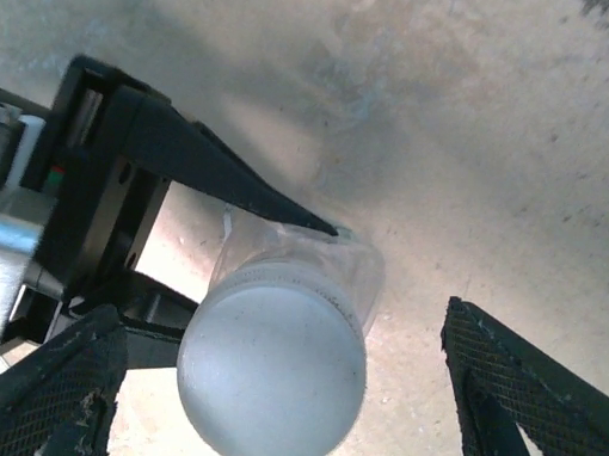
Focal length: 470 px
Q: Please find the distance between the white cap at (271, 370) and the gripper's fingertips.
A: 8 mm
